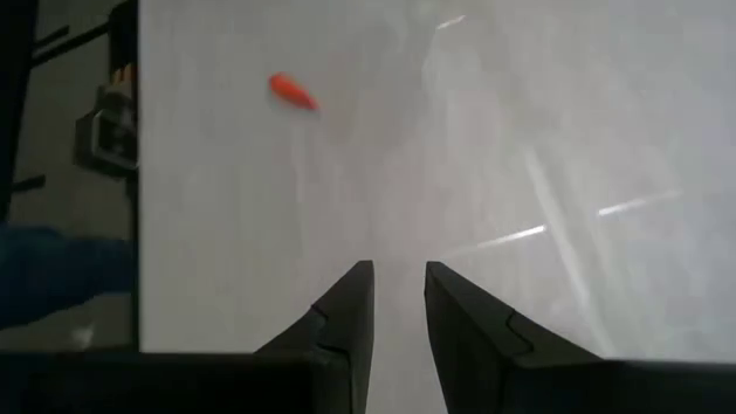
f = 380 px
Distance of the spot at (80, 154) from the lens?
12.7 inches.
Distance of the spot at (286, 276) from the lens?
10.9 inches.
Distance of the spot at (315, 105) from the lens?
12.2 inches.
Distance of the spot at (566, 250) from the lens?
9.0 inches.
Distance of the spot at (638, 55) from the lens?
9.8 inches.
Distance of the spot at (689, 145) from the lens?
8.9 inches.
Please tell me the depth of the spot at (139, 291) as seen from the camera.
12.2 inches.
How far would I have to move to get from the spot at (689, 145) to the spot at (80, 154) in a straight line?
17.7 inches.
